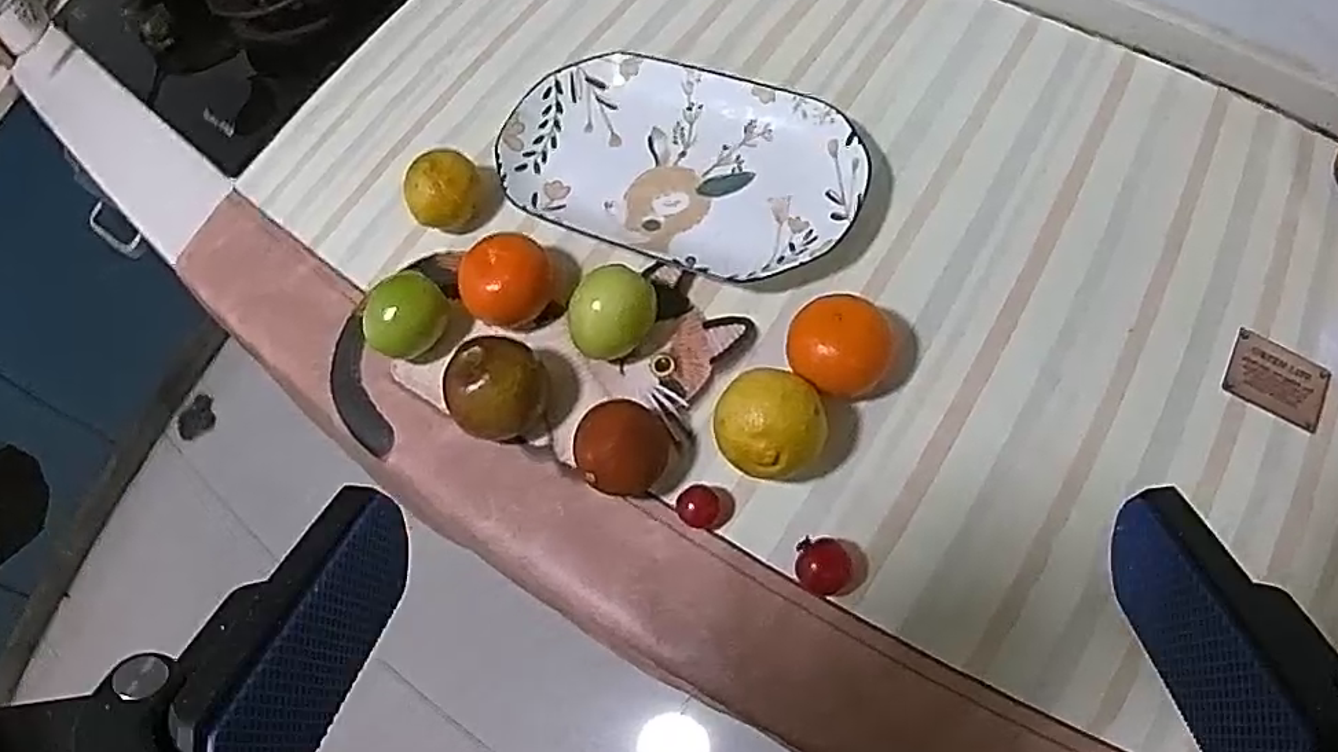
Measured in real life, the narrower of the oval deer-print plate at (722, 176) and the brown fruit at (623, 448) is the brown fruit.
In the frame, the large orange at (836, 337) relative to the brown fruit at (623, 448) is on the right.
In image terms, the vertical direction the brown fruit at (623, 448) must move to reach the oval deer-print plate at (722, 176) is up.
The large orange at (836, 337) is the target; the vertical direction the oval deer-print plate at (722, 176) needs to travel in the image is down.
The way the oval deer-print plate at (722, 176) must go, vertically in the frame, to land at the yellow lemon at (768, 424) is down.
